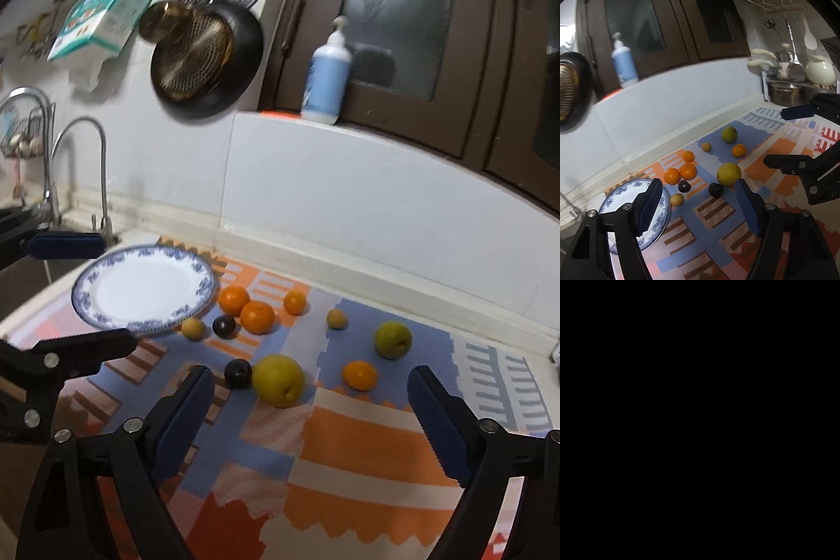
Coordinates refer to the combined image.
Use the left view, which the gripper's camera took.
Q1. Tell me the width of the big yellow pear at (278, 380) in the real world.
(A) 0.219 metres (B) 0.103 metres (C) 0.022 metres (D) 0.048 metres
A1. (D) 0.048 metres

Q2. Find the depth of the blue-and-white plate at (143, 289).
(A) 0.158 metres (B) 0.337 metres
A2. (B) 0.337 metres

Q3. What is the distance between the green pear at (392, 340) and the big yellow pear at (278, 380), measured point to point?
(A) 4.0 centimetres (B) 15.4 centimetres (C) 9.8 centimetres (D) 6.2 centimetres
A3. (B) 15.4 centimetres

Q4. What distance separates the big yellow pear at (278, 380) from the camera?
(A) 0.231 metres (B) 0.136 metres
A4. (A) 0.231 metres

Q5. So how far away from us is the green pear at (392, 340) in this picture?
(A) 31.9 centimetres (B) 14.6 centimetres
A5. (A) 31.9 centimetres

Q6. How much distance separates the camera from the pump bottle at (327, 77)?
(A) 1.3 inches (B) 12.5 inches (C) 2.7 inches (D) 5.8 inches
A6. (B) 12.5 inches

